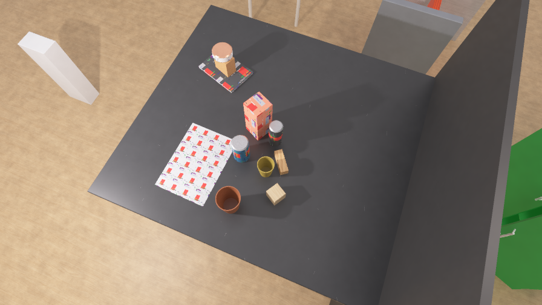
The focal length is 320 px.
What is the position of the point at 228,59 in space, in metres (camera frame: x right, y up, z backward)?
(-0.178, 0.389, -1.351)

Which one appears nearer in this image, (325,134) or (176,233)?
(325,134)

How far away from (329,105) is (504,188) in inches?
32.00

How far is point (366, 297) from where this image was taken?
110.5cm

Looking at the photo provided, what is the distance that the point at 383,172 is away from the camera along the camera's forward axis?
1.285 meters

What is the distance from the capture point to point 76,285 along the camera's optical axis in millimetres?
1911

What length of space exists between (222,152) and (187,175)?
16.6 centimetres

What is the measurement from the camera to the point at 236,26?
5.162 feet

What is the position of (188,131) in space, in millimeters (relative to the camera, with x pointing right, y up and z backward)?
(-342, 89, -1345)

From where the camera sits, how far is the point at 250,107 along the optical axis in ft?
3.819

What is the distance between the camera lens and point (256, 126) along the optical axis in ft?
4.025

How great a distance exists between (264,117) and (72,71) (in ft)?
5.318

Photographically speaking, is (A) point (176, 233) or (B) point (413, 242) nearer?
(B) point (413, 242)

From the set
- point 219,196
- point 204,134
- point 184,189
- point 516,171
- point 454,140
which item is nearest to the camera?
point 454,140

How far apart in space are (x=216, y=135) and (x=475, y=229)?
0.954 m

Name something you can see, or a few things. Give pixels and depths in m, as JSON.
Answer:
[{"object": "can", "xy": [222, 52], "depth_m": 1.340}, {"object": "box", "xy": [257, 115], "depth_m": 1.152}, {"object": "block", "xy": [280, 161], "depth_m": 1.262}]

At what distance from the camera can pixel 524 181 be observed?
6.173ft

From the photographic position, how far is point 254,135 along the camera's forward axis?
4.343ft
